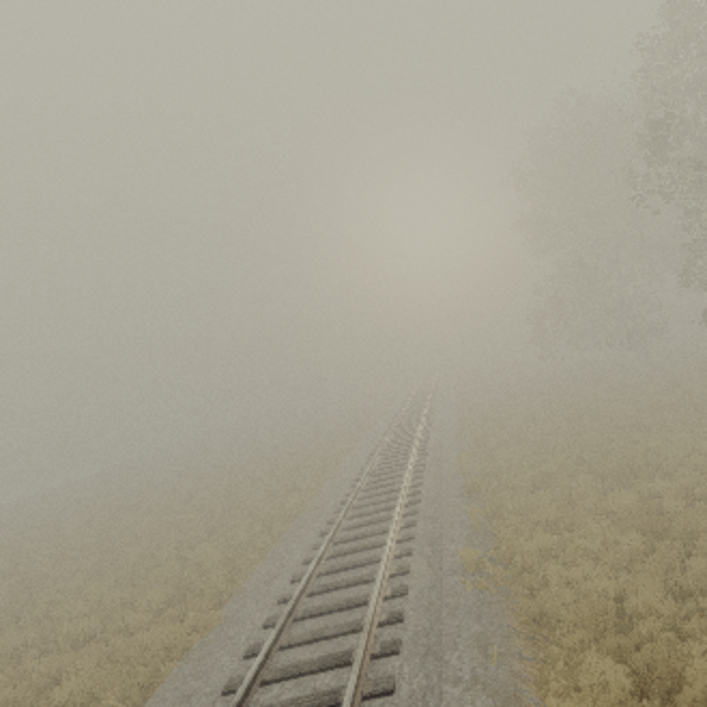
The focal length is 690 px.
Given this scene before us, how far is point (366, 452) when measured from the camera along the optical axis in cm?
3118

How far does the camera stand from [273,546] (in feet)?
62.2

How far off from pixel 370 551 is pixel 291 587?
6.27 feet

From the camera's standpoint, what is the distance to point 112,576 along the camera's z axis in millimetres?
21231

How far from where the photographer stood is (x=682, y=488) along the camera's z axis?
15.0 meters

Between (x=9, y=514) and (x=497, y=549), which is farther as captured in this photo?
(x=9, y=514)

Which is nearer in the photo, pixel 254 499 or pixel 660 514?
pixel 660 514

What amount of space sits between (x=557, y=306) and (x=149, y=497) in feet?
77.8

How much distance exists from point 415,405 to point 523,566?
34.8 meters

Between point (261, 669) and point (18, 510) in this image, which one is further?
point (18, 510)

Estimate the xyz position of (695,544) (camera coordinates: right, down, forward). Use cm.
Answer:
(621, 343, 1221)

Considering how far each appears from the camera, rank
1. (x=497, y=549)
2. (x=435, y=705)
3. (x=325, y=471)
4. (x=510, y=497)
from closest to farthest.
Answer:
(x=435, y=705) < (x=497, y=549) < (x=510, y=497) < (x=325, y=471)

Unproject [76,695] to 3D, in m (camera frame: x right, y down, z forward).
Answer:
(-4.31, 5.39, 12.48)

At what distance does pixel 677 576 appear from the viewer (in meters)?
10.8

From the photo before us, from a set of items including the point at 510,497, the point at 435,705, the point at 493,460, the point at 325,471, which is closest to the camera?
the point at 435,705

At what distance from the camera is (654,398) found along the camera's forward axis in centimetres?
2580

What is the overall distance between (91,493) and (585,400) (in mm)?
29089

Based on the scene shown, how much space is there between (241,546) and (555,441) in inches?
417

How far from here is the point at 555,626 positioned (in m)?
10.5

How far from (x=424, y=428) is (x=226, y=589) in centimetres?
1813
